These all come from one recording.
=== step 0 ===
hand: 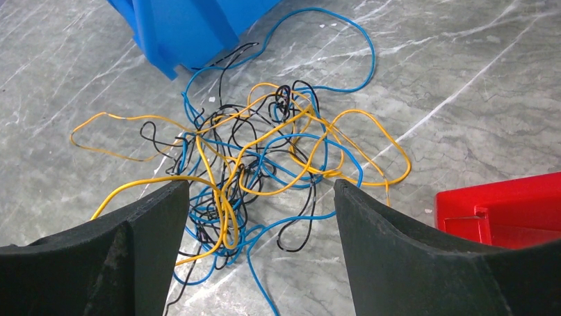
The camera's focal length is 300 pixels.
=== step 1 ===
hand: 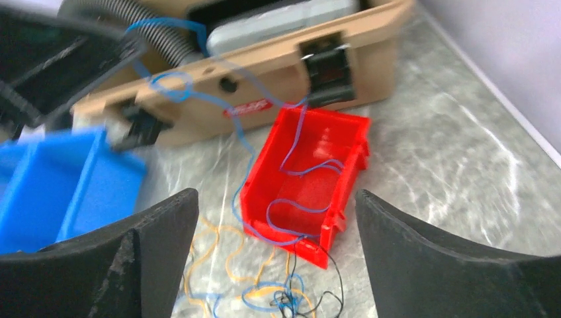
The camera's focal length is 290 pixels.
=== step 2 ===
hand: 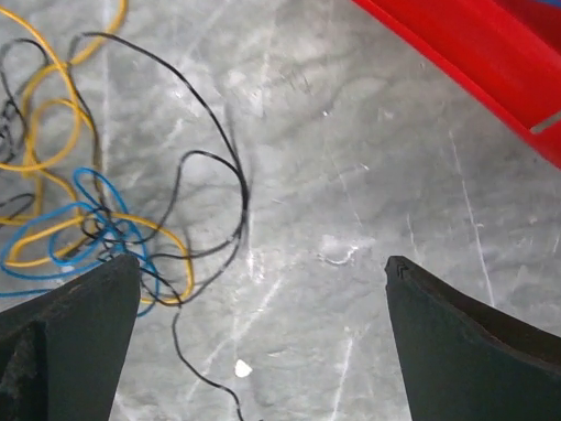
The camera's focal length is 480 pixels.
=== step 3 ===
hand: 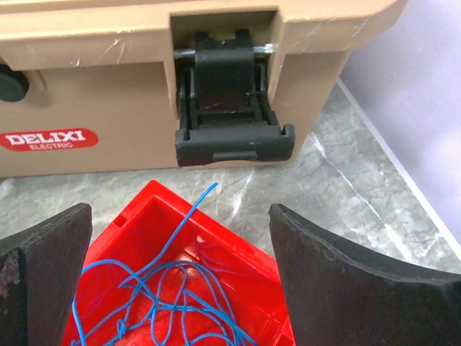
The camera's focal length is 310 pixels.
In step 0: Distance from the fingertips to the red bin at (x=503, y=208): 116 mm.
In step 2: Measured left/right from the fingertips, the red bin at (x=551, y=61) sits 73 mm right.
